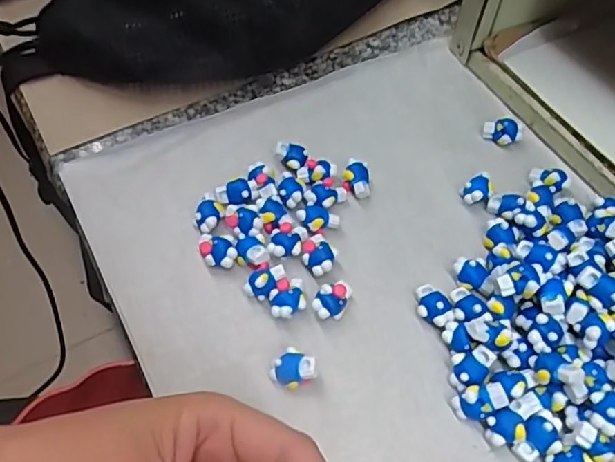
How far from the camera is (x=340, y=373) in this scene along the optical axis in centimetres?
24.8

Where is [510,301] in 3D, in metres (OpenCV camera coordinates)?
(0.094, 0.033, 0.256)

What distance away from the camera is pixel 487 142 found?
1.073ft

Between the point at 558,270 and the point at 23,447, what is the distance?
23.0 centimetres

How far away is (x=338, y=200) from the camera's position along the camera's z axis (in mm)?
296

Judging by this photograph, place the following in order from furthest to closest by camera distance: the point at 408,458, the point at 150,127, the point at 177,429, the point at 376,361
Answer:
the point at 150,127 > the point at 376,361 > the point at 408,458 > the point at 177,429

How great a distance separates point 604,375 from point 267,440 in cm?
14.6

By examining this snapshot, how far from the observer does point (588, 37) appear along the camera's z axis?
1.186ft

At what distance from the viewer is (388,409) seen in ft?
0.778

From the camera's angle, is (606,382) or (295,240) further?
(295,240)

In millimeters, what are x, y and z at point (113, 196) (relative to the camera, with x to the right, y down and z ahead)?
(-104, -18, 298)

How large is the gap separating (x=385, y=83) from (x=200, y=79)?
0.376 ft

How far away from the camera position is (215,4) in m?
0.318

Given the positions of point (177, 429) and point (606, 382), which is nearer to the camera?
point (177, 429)

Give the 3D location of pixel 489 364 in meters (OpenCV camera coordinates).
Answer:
(0.079, 0.058, 0.240)

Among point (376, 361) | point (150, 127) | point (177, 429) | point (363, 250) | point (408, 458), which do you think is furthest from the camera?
point (150, 127)

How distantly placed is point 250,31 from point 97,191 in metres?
0.128

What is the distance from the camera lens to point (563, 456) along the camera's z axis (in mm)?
222

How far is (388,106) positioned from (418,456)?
7.85 inches

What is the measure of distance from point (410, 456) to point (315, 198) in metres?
0.132

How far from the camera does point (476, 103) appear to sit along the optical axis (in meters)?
0.345

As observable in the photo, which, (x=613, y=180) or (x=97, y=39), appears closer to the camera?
(x=613, y=180)

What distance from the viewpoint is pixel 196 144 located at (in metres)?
0.315
